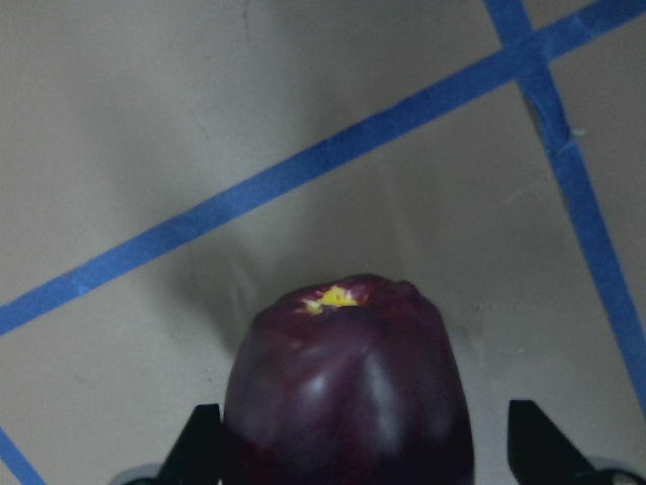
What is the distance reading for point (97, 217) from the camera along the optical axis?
0.160 metres

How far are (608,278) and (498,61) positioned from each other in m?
0.084

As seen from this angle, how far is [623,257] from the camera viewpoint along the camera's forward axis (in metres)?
0.160

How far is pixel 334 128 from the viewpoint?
15.0 cm

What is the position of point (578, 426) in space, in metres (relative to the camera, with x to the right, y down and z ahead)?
(0.097, 0.070, 0.179)

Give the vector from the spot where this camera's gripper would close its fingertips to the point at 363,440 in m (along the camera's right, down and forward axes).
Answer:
(-0.002, -0.005, -0.034)

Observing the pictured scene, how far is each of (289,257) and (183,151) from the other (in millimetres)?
50

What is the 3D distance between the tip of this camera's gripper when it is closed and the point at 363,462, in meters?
0.035

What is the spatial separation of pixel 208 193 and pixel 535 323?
124 millimetres

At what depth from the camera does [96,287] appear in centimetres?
16.7

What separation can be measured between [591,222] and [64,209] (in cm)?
17.8

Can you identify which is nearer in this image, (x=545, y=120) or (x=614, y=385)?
(x=545, y=120)

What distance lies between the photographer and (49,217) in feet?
0.526

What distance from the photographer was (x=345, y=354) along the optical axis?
0.129 meters

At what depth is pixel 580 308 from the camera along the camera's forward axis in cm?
16.6

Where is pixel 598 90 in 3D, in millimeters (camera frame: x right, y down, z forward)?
(84, -48, 145)

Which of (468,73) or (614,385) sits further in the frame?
(614,385)

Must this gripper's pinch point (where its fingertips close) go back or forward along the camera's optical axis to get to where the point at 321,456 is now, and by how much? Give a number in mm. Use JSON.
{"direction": "back", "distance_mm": 34}

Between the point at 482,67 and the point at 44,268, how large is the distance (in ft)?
0.532

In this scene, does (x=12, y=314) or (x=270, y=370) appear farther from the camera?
(x=12, y=314)

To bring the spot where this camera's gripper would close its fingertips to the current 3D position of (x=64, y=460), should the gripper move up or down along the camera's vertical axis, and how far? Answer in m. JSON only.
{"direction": "down", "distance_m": 0.031}

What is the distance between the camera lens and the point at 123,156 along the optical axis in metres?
0.154

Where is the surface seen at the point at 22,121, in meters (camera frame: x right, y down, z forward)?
(-0.098, -0.040, 0.151)

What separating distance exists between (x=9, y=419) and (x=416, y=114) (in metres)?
0.194

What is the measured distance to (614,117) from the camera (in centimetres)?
14.7
